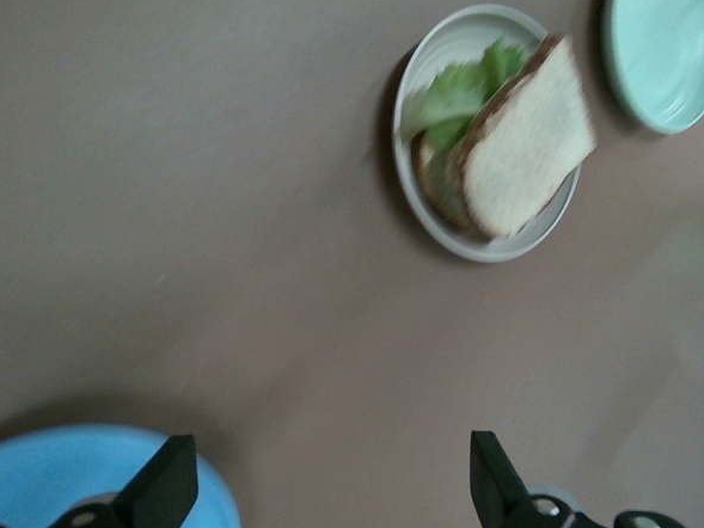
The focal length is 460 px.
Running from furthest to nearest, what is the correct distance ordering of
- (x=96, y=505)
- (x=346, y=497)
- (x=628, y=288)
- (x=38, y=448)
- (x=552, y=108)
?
(x=628, y=288) > (x=346, y=497) > (x=552, y=108) > (x=38, y=448) > (x=96, y=505)

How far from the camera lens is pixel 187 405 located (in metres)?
0.307

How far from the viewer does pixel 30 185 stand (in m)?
0.261

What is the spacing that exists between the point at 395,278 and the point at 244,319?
0.123 meters

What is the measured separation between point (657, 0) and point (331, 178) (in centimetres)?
42.7

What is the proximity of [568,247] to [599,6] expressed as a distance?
24.2 cm

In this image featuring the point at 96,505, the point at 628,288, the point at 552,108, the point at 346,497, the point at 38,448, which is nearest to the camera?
the point at 96,505

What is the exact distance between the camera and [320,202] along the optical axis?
33.8 cm

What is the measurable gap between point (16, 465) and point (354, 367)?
0.216 metres

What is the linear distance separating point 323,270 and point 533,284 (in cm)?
22.1

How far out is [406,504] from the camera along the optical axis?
396mm

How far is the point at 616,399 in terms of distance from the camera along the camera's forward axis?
1.694 feet

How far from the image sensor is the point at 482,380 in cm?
42.3

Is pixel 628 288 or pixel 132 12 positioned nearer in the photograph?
pixel 132 12

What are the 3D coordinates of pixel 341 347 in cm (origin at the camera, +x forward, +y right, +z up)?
(35.5, -0.8, -6.4)

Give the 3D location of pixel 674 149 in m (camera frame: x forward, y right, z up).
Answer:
(0.527, 0.378, 0.134)

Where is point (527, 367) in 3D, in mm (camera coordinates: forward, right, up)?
(448, 172, -102)

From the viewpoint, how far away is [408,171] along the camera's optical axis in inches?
13.99

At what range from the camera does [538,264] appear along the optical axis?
44.2 centimetres

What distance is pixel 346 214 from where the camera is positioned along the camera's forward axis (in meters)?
0.348

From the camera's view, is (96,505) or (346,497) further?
(346,497)

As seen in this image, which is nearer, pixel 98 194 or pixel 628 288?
pixel 98 194

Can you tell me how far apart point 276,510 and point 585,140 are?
368mm
